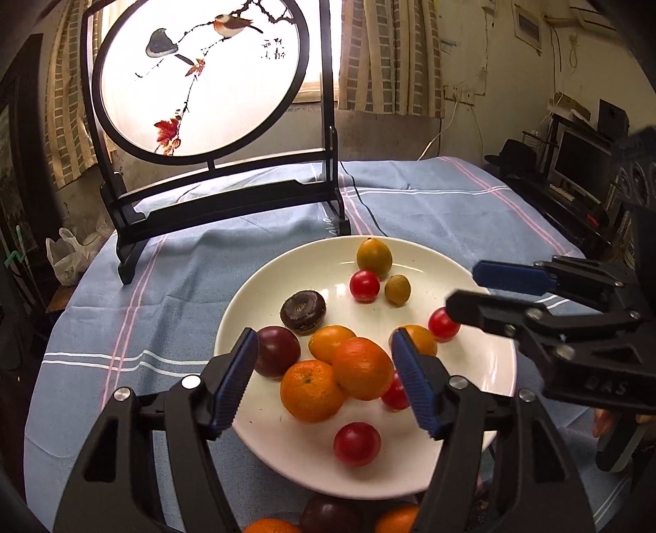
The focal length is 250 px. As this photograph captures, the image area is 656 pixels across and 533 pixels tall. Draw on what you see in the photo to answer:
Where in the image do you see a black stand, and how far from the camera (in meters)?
(204, 82), 0.228 meters

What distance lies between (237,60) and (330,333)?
0.34 m

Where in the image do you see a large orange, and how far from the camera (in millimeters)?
(363,367), 148 millimeters

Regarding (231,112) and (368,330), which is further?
(231,112)

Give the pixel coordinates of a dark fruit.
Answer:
(328, 514)

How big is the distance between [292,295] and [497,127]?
141.0 centimetres

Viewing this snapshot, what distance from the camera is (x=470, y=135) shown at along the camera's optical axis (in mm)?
968

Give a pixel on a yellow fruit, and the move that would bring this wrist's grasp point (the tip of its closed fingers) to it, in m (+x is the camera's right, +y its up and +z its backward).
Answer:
(374, 256), offset (0.051, 0.048, -0.124)

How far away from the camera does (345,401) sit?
0.577 ft

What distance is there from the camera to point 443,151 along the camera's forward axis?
1019 mm

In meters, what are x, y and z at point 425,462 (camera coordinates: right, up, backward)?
(0.068, -0.130, -0.123)

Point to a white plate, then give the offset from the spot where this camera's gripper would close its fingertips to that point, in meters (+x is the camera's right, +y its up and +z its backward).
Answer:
(286, 451), offset (-0.025, -0.086, -0.005)

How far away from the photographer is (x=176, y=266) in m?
0.31

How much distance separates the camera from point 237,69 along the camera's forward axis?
232mm

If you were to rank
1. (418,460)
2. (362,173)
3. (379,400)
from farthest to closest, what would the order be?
(362,173) → (379,400) → (418,460)

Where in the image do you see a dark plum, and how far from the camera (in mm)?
(276, 350), 174 mm

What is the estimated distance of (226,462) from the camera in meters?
0.14

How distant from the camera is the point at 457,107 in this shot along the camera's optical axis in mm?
882

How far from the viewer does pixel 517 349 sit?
0.635 ft

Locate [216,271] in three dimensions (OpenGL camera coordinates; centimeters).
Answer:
(-13.8, -0.2, -30.4)

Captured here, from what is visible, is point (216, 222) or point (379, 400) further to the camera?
point (216, 222)

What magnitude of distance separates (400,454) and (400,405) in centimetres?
3.9

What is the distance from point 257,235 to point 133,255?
21.3 cm
